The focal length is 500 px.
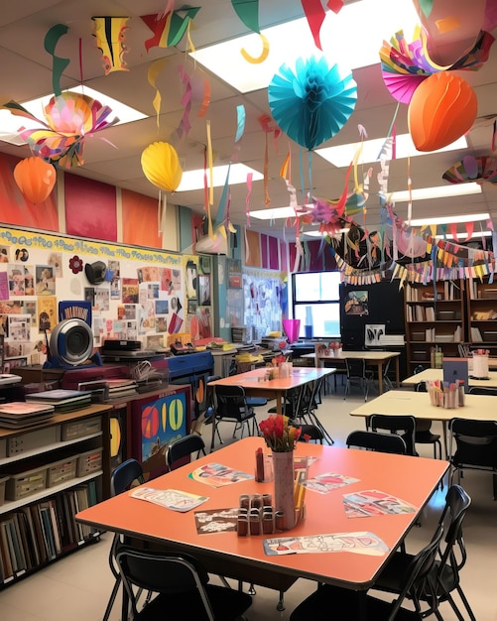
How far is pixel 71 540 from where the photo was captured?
10.7ft

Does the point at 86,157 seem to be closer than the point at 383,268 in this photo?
Yes

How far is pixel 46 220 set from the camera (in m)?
5.11

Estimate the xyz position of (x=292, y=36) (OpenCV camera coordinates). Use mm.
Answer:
(261, -1641, 2967)

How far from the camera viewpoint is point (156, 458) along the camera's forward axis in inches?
165

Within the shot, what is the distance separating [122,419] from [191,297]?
12.5 ft

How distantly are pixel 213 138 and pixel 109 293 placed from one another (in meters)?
2.38

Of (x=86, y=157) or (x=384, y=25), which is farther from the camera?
(x=86, y=157)

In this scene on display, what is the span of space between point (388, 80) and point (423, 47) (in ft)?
0.98

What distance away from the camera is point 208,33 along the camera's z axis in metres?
2.85

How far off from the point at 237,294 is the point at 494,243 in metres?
4.23

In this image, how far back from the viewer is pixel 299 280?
38.4 feet

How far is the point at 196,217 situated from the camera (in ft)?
25.4

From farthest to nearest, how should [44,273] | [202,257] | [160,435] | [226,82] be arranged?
[202,257], [44,273], [160,435], [226,82]

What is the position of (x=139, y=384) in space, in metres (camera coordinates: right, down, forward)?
(-0.93, 0.63, 4.21)

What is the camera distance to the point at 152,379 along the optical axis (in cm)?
436

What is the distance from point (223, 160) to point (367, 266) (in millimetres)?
5020

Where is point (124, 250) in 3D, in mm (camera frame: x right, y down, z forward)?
(-1545, -748, 6180)

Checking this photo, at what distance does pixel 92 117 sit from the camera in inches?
137

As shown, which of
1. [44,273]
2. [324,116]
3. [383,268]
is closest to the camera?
[324,116]

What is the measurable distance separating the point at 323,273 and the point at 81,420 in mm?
8606

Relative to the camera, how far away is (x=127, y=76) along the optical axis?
3326mm

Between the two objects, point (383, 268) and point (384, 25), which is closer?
point (384, 25)
